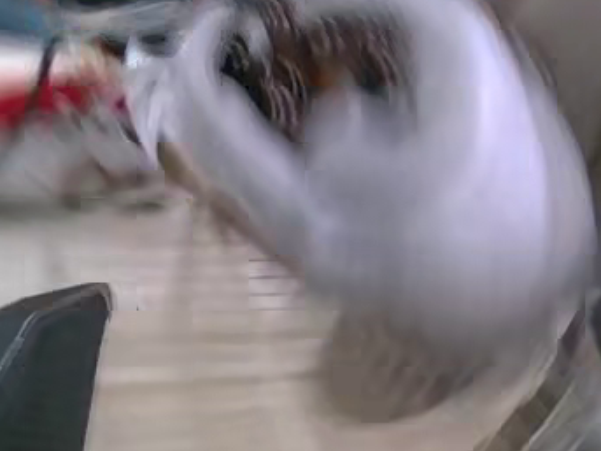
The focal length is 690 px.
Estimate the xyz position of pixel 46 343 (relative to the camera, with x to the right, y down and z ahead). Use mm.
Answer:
(-29, 13, 78)

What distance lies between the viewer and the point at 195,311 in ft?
1.378

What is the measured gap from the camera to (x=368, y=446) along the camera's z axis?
359mm

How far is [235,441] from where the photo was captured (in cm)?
34.7

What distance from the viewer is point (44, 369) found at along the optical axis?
0.076 metres

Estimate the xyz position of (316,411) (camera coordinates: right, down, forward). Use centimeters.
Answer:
(0.9, 10.3, 37.3)

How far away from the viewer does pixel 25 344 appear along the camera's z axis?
7.3 centimetres

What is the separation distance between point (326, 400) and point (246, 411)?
0.155 feet

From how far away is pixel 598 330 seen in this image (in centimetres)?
9.9

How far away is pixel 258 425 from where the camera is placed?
1.176 feet

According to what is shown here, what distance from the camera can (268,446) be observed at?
34.8 cm

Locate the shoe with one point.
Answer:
(393, 176)
